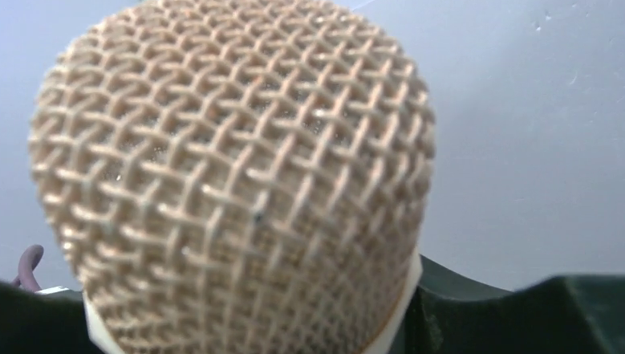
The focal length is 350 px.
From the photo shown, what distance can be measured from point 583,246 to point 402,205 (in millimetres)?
603

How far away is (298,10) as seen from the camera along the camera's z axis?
7.2cm

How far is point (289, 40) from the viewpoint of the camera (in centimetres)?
6.5

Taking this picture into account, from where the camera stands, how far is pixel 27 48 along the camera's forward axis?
63.1 cm

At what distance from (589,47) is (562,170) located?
163 mm

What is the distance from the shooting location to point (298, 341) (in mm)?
60

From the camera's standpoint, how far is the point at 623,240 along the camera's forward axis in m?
0.489

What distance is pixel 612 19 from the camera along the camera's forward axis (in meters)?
0.425

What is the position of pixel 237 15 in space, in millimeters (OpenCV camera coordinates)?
(-15, -32, 69)

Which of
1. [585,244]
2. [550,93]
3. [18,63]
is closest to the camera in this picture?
[550,93]

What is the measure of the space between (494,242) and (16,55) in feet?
3.012

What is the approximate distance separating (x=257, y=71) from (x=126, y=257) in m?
0.037

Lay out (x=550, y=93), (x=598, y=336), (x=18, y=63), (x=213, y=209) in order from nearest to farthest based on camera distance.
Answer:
(x=598, y=336) → (x=213, y=209) → (x=550, y=93) → (x=18, y=63)

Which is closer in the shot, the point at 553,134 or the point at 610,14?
the point at 610,14

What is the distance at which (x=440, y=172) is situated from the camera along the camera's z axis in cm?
60.2

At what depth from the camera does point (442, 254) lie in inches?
25.64

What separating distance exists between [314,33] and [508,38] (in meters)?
0.522

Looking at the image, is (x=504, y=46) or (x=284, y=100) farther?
(x=504, y=46)

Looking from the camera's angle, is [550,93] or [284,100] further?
[550,93]

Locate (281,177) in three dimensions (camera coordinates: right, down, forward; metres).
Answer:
(-0.005, 0.000, 0.055)

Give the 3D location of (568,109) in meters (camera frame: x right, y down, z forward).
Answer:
(0.342, -0.090, 0.476)

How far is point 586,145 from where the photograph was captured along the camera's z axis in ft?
1.566

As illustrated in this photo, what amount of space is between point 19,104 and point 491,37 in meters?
0.802
